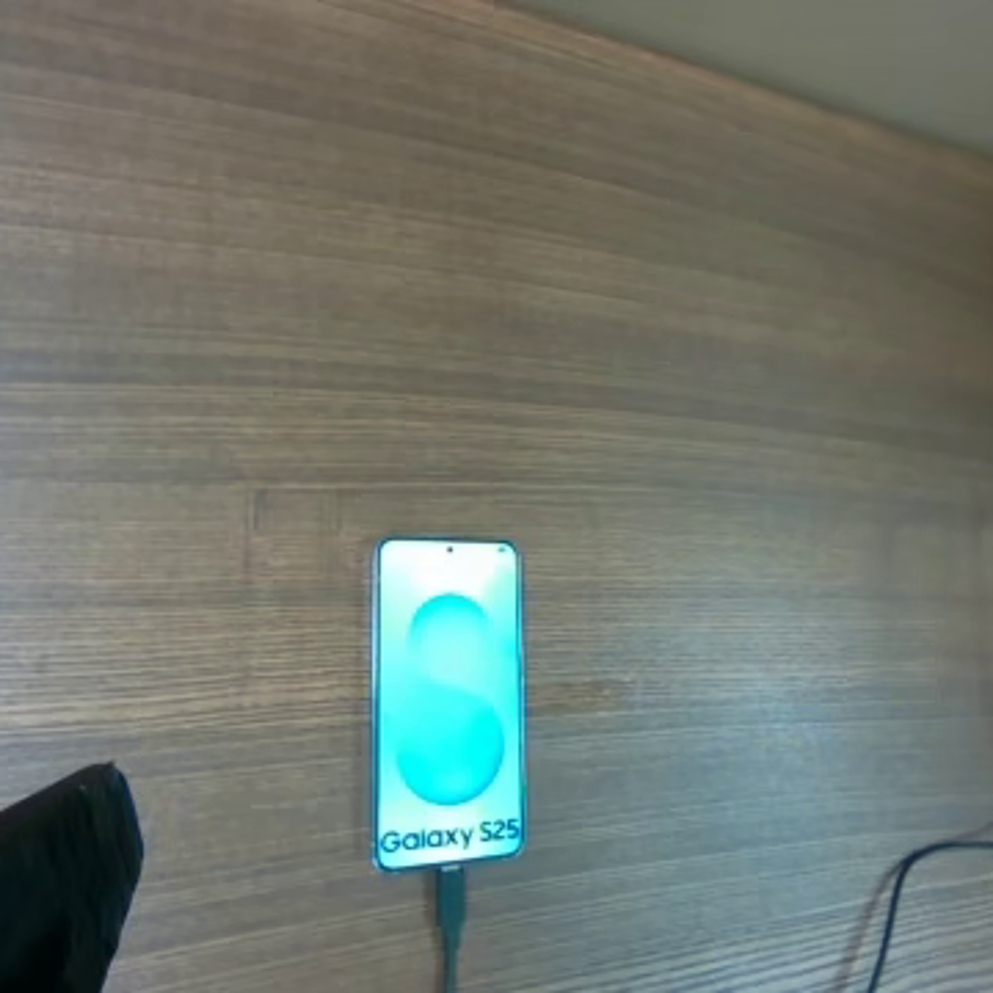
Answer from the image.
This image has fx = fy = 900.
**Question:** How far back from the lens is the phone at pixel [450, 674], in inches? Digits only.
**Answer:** 16.1

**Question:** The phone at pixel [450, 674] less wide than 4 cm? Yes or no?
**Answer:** no

